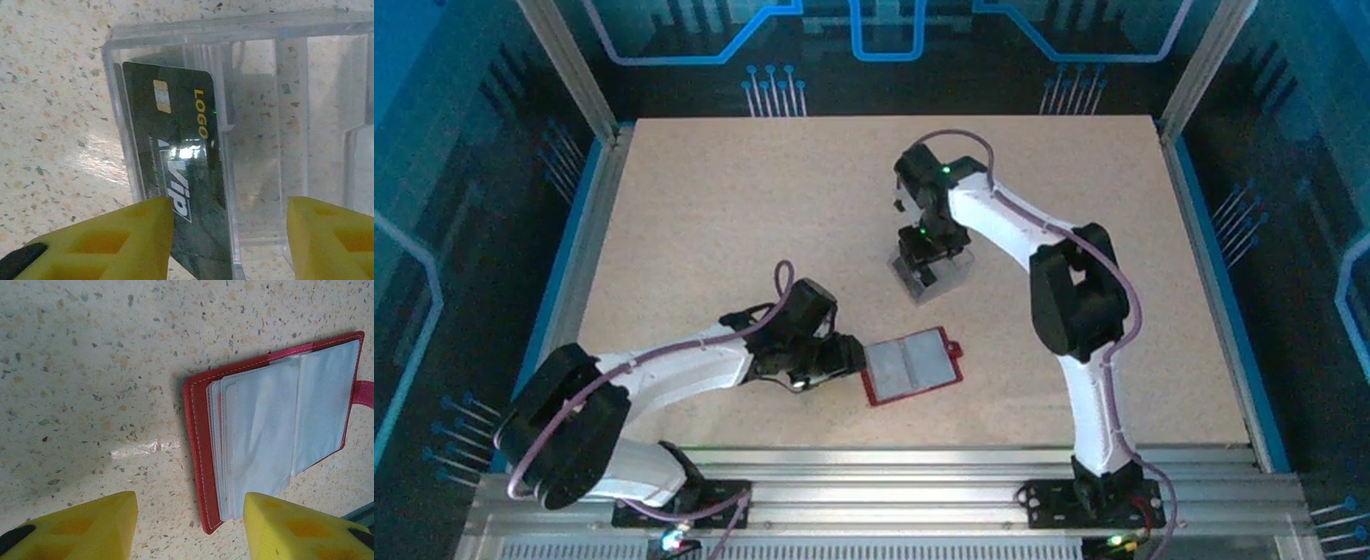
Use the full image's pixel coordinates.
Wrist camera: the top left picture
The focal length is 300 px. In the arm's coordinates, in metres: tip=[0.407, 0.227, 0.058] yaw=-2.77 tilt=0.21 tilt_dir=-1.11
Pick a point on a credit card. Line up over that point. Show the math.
Credit card: pixel (178, 142)
Going straight down, the gripper lands at: (229, 198)
Gap right in the picture ~ -0.017 m
Gap up in the picture ~ 0.018 m
Picture right, in the arm's axes = (cos(yaw), sin(yaw)) = (cos(-2.77), sin(-2.77)) = (-0.932, -0.363)
Picture up, in the arm's axes = (-sin(yaw), cos(yaw)) = (0.363, -0.932)
Move = gap right * picture right + gap up * picture up = -0.017 * (-0.932, -0.363) + 0.018 * (0.363, -0.932) = (0.022, -0.011) m
Goal = tip + move = (0.407, 0.227) + (0.022, -0.011) = (0.429, 0.216) m
Length of the move = sqrt(0.022**2 + (-0.011)**2) = 0.025 m
Lined up already (within 0.02 m)? 0.025 >= 0.02, so no
